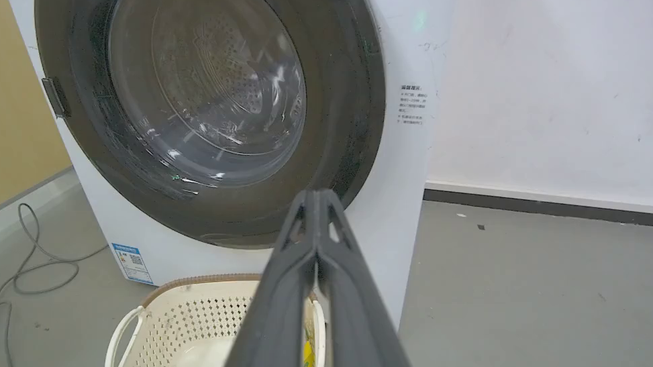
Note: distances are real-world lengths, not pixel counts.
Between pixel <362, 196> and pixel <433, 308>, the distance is 38.7 centimetres.
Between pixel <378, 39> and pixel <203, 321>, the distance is 57.1 centimetres.
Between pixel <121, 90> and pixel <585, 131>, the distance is 101.9 centimetres.
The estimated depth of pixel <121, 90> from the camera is 48.2 centimetres.
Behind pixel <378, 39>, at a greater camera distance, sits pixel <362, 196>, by 14.0 centimetres.
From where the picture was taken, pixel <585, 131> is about 82.8 centimetres away.
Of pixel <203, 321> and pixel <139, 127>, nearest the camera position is pixel <139, 127>.
